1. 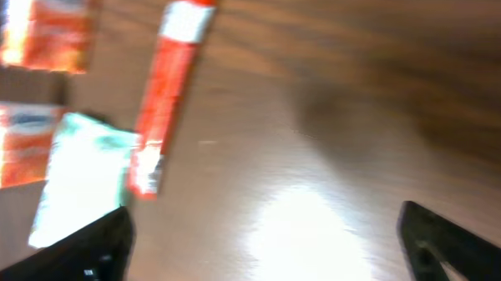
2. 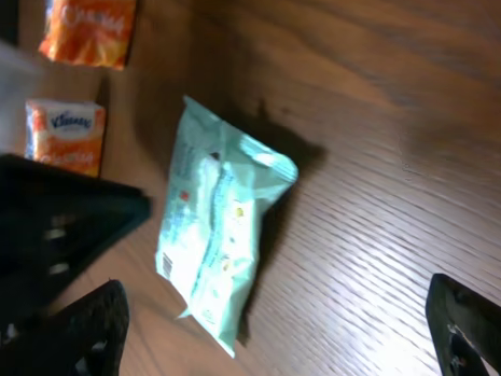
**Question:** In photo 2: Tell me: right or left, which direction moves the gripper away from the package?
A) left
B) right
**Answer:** B

